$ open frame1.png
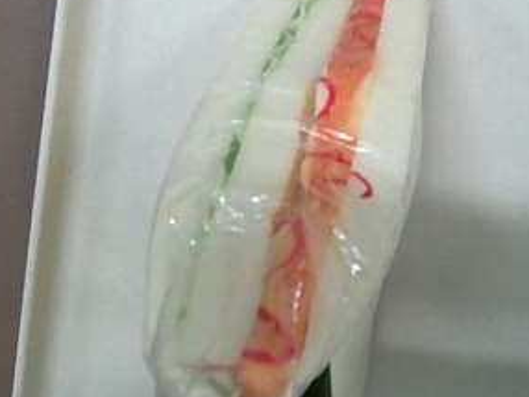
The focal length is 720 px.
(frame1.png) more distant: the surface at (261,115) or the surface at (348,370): the surface at (348,370)
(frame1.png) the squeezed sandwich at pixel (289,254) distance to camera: 5.2 inches
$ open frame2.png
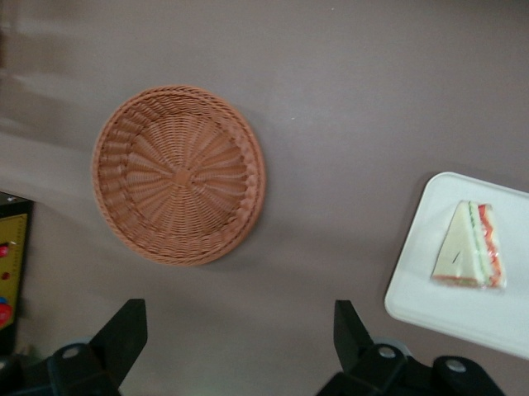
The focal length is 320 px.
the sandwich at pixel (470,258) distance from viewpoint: 20.8 inches
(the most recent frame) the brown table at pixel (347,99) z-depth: 20.6 inches
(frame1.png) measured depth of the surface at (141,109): 9.1 inches
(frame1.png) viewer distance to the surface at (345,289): 5.3 inches
